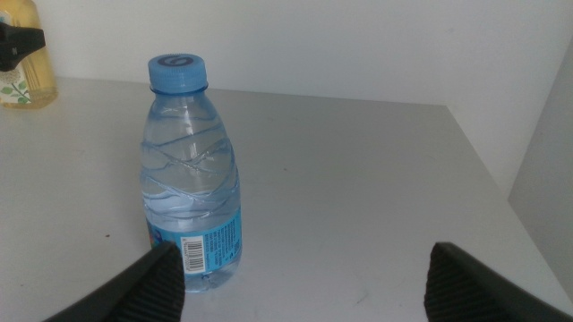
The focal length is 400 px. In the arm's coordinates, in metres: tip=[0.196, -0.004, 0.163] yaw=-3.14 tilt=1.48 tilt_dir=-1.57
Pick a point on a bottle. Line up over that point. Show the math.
Bottle: pixel (190, 174)
Spot straight below the gripper: below the picture
Gap right in the picture ≈ -0.063 m
Gap up in the picture ≈ 0.121 m
Picture right, in the arm's axes = (cos(yaw), sin(yaw)) = (cos(-3.14), sin(-3.14)) = (-1.000, -0.002)
Picture up, in the arm's axes = (-sin(yaw), cos(yaw)) = (0.002, -1.000)
Move = gap right × picture right + gap up × picture up = -0.063 × (-1.000, -0.002) + 0.121 × (0.002, -1.000) = (0.063, -0.121) m
New position = tip + move = (0.196, -0.004) + (0.063, -0.121) = (0.259, -0.125) m
Length of the move = √(0.063² + (-0.121)²) = 0.136 m
Lined up already (within 0.02 m)? 0.136 ≥ 0.02, so no
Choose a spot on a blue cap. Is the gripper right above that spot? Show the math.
Blue cap: pixel (177, 75)
Spot straight below the gripper: below the picture
Gap right in the picture ≈ -0.065 m
Gap up in the picture ≈ 0.118 m
Picture right, in the arm's axes = (cos(yaw), sin(yaw)) = (cos(-3.14), sin(-3.14)) = (-1.000, -0.002)
Picture up, in the arm's axes = (-sin(yaw), cos(yaw)) = (0.002, -1.000)
Move = gap right × picture right + gap up × picture up = -0.065 × (-1.000, -0.002) + 0.118 × (0.002, -1.000) = (0.065, -0.118) m
New position = tip + move = (0.196, -0.004) + (0.065, -0.118) = (0.261, -0.122) m
Length of the move = √(0.065² + (-0.118)²) = 0.135 m
Lined up (within 0.02 m)? 0.135 ≥ 0.02, so no
